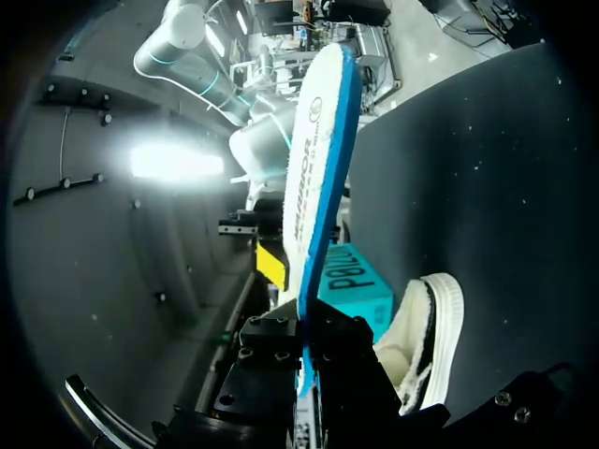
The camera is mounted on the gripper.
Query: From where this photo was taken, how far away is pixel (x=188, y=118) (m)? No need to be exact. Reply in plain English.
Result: The range from the camera to pixel (x=188, y=118) is 2.76 meters.
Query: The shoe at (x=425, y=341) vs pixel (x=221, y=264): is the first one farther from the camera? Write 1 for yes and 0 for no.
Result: 0
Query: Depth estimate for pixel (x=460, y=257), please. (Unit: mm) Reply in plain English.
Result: In this image, the depth of pixel (x=460, y=257) is roughly 172 millimeters.
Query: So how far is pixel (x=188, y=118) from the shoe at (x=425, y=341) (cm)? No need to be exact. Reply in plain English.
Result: Going straight from pixel (x=188, y=118) to the shoe at (x=425, y=341) covers 411 centimeters.
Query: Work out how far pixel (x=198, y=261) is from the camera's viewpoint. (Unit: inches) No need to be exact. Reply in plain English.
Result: Pixel (x=198, y=261) lies at roughly 137 inches from the camera.
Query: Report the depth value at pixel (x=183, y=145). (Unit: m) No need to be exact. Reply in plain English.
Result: The estimated depth of pixel (x=183, y=145) from the camera is 2.80 meters.
